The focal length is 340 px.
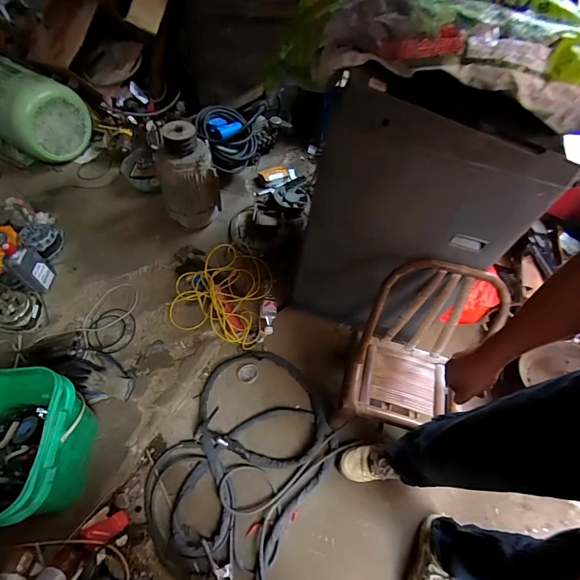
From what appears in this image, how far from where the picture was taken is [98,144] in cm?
126.6

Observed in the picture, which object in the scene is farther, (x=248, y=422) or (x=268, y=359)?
(x=268, y=359)

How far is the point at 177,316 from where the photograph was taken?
3.978 ft

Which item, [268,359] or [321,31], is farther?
[268,359]

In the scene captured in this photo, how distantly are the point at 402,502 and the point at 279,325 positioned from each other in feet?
2.297

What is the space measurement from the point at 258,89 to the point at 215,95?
250mm

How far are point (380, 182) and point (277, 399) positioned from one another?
2.581 ft

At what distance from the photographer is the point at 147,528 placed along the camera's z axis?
948mm

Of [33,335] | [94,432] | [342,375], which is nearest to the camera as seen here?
[94,432]

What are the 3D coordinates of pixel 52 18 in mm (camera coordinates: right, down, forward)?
(-629, -719, 909)

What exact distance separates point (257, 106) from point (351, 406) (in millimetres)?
1081

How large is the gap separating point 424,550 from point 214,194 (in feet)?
4.185

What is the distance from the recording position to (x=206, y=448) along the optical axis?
1.063m

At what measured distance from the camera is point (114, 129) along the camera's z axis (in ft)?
4.097

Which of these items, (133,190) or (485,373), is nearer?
(485,373)

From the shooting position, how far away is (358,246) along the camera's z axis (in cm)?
105.3

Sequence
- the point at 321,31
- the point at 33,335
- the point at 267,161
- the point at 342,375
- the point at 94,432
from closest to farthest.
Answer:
the point at 321,31 < the point at 94,432 < the point at 33,335 < the point at 342,375 < the point at 267,161

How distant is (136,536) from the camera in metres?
0.926

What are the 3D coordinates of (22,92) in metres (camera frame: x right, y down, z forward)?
(-0.770, -0.571, 0.990)

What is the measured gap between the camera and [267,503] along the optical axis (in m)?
1.016

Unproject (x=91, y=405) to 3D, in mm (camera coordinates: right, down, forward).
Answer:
(-569, 330, 985)

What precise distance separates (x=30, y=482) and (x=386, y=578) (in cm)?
93.6

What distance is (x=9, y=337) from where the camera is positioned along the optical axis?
101.2 cm
